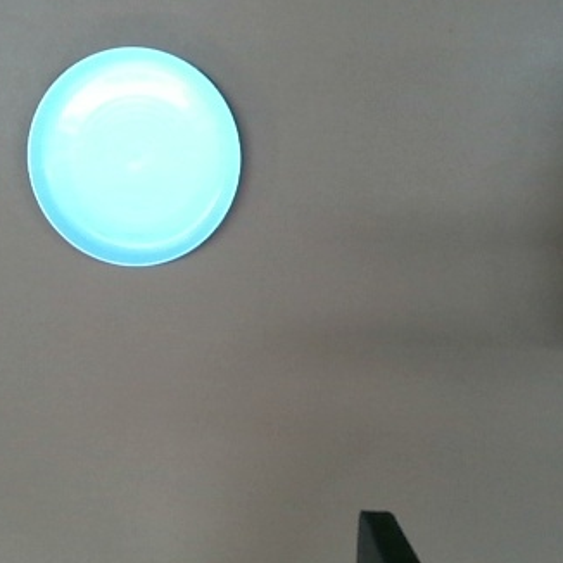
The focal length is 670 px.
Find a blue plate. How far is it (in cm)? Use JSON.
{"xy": [137, 158], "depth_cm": 58.4}
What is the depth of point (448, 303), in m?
0.60
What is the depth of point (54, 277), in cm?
62.1
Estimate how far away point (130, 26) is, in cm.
56.5
